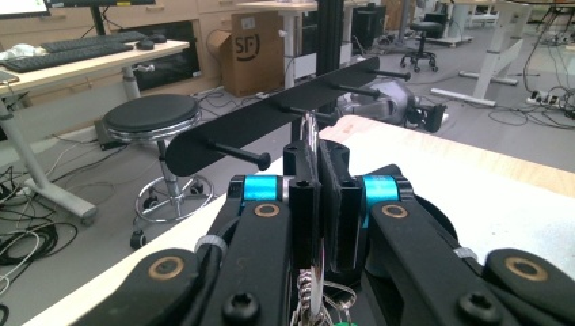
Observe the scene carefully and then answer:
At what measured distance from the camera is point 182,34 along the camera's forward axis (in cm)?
232.2

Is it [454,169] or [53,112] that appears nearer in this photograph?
[454,169]

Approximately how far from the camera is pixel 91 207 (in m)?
1.28

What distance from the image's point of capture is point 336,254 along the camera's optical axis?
8.6 centimetres

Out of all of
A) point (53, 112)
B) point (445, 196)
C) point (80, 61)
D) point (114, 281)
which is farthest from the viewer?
point (53, 112)

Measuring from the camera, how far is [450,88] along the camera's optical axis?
2.59 m

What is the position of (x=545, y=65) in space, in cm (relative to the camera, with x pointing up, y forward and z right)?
(100.8, 303.8, 268.3)

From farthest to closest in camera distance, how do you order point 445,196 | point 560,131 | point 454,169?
point 560,131 → point 454,169 → point 445,196

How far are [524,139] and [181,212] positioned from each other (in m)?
2.06

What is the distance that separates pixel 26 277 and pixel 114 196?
18.27 inches

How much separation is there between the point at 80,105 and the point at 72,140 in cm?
58.6

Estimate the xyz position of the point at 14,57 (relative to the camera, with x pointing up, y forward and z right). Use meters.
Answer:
(0.390, 1.086, -1.014)

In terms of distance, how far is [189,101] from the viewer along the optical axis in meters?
1.06

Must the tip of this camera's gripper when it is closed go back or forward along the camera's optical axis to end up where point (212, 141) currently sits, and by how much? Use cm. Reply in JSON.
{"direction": "forward", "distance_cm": 4.9}

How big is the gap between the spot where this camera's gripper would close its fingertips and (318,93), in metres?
0.14

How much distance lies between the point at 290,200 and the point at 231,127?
10.1cm

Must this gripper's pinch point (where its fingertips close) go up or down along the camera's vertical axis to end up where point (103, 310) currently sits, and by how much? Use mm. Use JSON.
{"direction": "down", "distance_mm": 17}

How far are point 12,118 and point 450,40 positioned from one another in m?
4.46

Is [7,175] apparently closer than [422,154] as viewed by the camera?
No

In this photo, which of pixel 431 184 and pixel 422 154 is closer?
pixel 431 184

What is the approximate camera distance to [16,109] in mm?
1336

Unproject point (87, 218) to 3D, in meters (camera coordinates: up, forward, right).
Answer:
(-0.238, 1.265, -0.867)

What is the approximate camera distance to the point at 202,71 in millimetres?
2578

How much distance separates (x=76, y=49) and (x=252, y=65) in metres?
1.41

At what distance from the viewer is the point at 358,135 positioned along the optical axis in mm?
567

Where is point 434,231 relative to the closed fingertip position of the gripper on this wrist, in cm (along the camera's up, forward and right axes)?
(-0.8, -4.8, 2.3)

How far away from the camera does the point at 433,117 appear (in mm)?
1757
